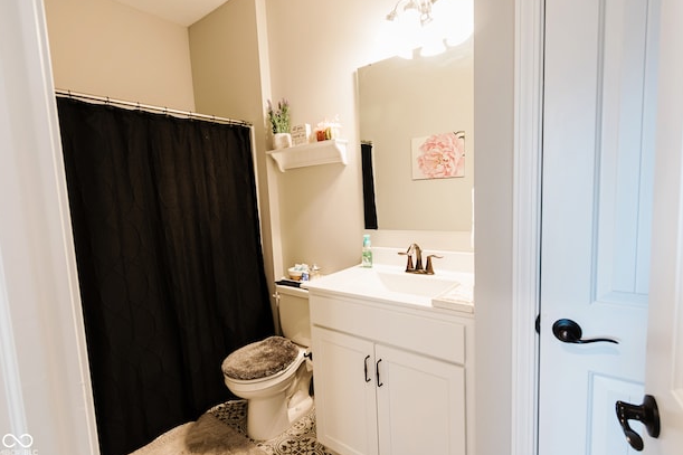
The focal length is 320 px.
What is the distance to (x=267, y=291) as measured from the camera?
2290mm

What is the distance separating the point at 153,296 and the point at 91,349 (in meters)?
0.34

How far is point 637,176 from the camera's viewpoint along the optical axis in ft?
2.30

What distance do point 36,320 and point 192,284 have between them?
168 cm

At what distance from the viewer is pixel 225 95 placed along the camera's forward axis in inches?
94.1

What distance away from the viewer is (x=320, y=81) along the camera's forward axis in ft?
6.33

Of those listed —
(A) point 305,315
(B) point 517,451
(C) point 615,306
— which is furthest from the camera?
(A) point 305,315

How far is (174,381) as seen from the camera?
1846 mm

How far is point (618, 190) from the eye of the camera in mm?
725

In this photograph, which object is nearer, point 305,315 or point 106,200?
point 106,200

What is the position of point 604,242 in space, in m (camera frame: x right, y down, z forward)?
(0.63, 0.04, 0.75)

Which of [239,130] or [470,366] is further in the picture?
[239,130]

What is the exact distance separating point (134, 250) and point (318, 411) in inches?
49.3

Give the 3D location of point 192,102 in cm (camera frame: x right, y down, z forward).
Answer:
(-124, -104, 264)

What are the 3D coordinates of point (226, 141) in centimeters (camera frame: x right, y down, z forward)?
(-76, -57, 209)

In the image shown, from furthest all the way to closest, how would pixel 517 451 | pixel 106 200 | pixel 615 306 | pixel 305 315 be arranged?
pixel 305 315 > pixel 106 200 > pixel 517 451 > pixel 615 306

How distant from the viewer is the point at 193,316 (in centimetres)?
192

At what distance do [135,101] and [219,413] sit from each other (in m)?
2.23

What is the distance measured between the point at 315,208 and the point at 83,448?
1.73 metres

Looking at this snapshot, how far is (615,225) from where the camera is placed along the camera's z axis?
737 millimetres

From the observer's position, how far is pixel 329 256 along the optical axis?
6.69 feet

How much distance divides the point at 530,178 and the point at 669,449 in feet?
1.90
